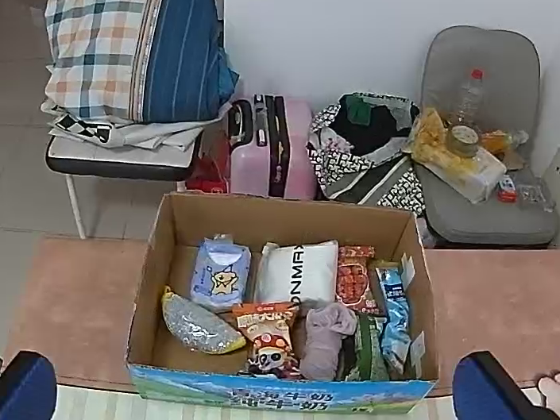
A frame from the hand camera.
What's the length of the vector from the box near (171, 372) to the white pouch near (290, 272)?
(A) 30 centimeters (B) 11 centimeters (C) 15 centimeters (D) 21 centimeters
D
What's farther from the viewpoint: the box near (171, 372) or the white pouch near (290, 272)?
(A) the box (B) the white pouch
B
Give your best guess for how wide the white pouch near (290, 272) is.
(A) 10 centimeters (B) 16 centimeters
A
